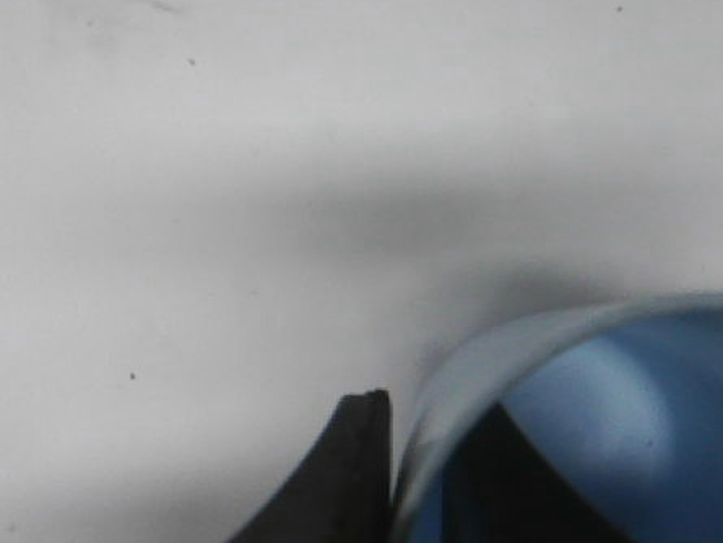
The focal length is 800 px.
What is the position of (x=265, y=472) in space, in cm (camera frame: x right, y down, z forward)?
(-1.8, 3.8, 15.6)

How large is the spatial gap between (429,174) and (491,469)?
0.078 meters

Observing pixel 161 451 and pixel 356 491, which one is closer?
pixel 356 491

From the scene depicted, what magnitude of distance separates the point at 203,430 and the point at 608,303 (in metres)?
0.082

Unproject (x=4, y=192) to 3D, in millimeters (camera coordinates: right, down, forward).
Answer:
(-66, -15, 154)

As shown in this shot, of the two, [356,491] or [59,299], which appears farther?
[59,299]

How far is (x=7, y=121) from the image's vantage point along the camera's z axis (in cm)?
15.4

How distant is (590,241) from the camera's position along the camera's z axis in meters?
0.156

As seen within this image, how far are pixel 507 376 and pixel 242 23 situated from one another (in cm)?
8.3

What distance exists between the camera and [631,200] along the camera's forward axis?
6.13 inches

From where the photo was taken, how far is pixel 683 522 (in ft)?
0.488

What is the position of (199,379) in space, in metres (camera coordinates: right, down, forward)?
(-0.031, 0.021, 0.155)

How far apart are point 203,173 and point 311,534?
92 mm

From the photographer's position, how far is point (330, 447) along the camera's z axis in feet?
0.316

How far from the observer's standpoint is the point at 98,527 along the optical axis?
0.155m

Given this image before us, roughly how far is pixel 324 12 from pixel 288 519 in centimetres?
10.5

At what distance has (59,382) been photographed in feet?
0.508

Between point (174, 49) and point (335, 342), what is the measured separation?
0.063m

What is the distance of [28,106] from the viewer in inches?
6.07

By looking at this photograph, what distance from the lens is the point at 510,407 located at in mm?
157
